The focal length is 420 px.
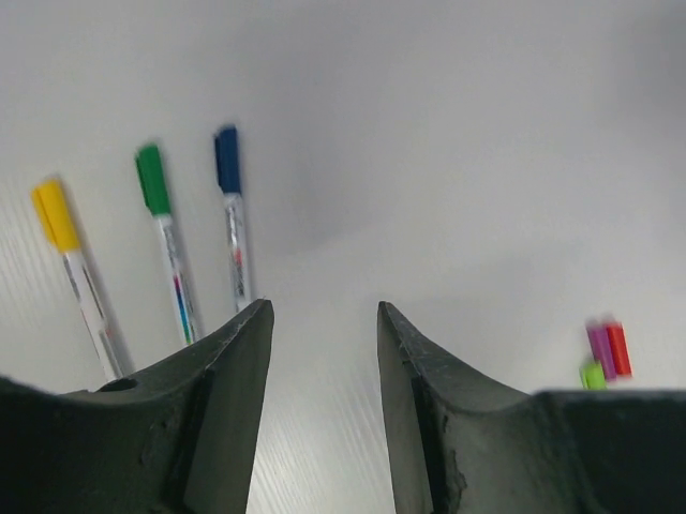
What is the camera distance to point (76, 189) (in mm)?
238

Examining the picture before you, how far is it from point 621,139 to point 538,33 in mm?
103

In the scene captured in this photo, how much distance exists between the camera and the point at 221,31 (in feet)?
0.841

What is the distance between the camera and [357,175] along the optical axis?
0.273 metres

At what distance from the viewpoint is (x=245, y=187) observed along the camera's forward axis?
0.847 ft

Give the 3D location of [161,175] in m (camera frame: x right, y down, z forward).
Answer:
(-0.105, -0.049, 0.243)

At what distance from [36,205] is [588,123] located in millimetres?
371

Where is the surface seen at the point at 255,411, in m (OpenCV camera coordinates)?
(-0.025, 0.045, 0.123)

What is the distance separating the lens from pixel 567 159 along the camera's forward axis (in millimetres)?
308

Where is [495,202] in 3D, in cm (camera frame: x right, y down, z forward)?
(10.8, -4.0, 29.5)

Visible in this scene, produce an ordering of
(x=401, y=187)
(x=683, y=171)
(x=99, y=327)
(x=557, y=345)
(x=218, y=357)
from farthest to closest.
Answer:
(x=683, y=171)
(x=557, y=345)
(x=401, y=187)
(x=99, y=327)
(x=218, y=357)

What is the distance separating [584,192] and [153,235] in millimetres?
301

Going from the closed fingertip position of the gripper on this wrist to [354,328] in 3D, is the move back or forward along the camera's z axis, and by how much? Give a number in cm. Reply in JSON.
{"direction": "forward", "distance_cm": 12.2}

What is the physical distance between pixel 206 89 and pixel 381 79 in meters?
0.112

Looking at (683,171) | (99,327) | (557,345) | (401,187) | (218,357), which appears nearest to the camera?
(218,357)

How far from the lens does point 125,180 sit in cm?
24.4

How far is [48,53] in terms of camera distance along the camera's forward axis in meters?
0.236

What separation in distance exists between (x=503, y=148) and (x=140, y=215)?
9.60 inches

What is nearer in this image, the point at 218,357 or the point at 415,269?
the point at 218,357

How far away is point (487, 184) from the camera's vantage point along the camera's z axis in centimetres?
29.3

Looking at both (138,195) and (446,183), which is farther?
(446,183)

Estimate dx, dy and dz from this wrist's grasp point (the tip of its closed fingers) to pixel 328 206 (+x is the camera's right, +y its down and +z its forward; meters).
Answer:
(-0.010, -0.053, 0.120)

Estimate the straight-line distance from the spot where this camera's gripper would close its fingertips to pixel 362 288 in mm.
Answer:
124

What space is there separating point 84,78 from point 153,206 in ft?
0.276

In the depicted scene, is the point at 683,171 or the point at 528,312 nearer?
the point at 528,312

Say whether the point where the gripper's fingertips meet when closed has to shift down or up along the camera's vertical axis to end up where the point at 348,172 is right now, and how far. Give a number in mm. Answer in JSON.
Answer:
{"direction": "up", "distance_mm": 75}

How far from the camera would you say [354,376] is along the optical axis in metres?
0.270
